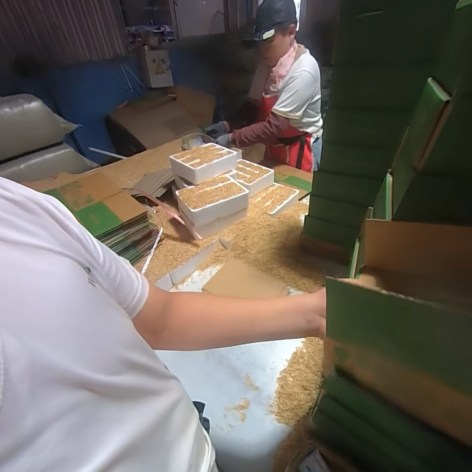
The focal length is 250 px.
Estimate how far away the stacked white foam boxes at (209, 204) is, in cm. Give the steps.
Edge pixels: (181, 217), (249, 193)
Real size ≈ 29.3 cm
Apparent size = √((249 − 181)² + (217 − 193)²) = 72 px
Depth = focal length × real size / apparent size = 250 × 29.3 / 72 = 101.7 cm
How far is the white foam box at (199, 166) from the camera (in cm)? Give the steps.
Edge pixels: (172, 172), (236, 151)
Real size ≈ 29.8 cm
Apparent size = √((236 − 172)² + (172 − 151)²) = 67 px
Depth = focal length × real size / apparent size = 250 × 29.8 / 67 = 111.2 cm
